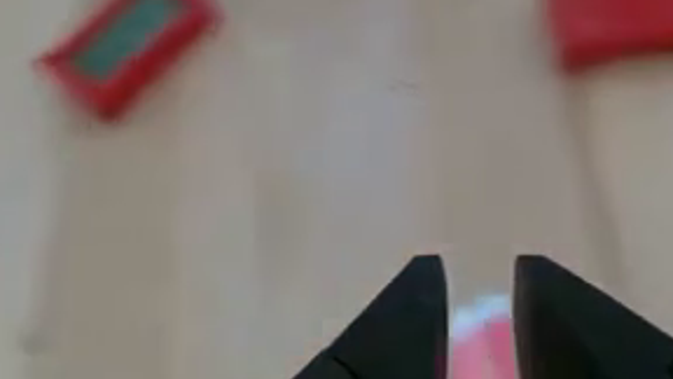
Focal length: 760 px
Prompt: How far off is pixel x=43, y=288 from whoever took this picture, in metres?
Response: 0.264

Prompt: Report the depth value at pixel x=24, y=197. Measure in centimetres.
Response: 28.2

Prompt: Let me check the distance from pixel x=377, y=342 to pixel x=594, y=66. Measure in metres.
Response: 0.211

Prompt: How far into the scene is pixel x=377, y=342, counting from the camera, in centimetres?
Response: 7.8

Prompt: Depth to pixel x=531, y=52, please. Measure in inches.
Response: 10.5

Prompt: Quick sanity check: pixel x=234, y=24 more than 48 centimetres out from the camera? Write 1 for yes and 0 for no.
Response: 0

